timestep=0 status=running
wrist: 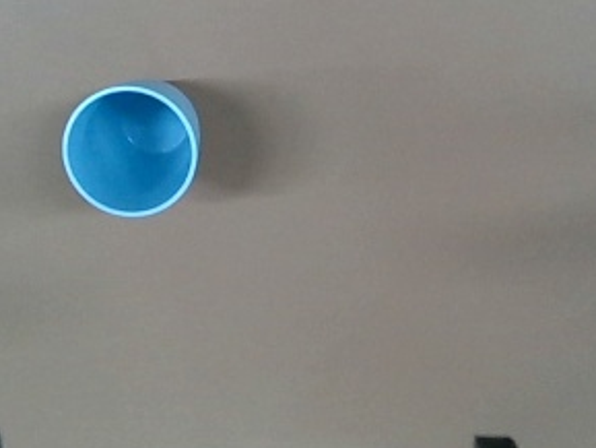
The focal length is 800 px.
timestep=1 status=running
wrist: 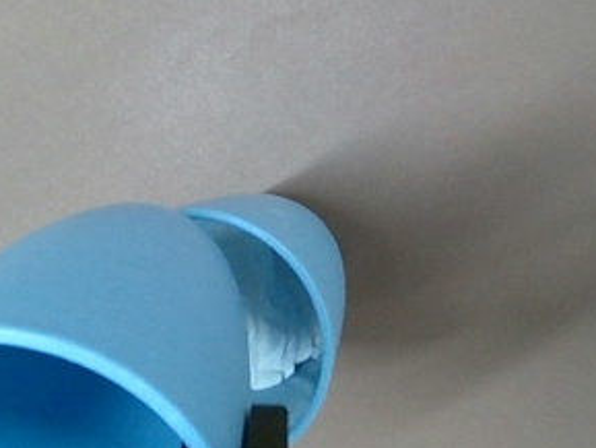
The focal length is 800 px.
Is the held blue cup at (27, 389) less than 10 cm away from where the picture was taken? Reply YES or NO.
NO.
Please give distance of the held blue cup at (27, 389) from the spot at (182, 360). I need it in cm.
8.9 cm.
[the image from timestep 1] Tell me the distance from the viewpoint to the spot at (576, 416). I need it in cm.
32.2 cm.
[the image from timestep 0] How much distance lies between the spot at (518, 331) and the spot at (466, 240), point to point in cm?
8.4 cm.
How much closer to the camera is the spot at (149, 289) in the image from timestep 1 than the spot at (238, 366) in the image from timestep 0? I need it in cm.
46.9 cm.
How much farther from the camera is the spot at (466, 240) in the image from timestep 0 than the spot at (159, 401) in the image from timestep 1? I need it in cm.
46.3 cm.
